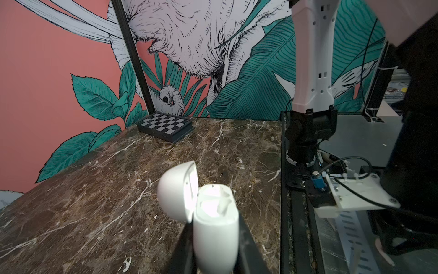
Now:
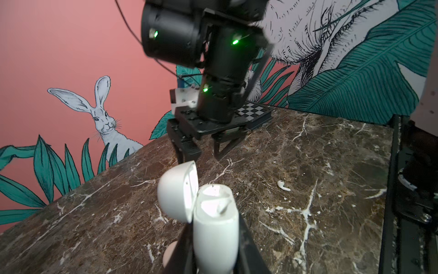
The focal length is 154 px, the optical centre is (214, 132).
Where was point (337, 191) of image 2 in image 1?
[247, 182]
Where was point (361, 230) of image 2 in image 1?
[267, 211]
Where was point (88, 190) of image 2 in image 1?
out of view
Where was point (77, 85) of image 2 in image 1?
out of view
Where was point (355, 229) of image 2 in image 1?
[262, 212]
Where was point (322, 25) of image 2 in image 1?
[220, 44]
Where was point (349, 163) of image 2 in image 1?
[255, 155]
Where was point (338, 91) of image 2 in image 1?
[243, 97]
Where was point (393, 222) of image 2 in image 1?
[287, 195]
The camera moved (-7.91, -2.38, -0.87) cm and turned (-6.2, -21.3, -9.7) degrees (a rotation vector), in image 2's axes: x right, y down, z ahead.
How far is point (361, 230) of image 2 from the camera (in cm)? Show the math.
In image 1: (267, 211)
Lens distortion: small, but non-square pixels can throw off triangulation
Depth by eye ≈ 28.6 cm
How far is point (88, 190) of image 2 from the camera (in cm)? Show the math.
In image 1: out of view, so can't triangulate
Depth by eye ≈ 49.9 cm
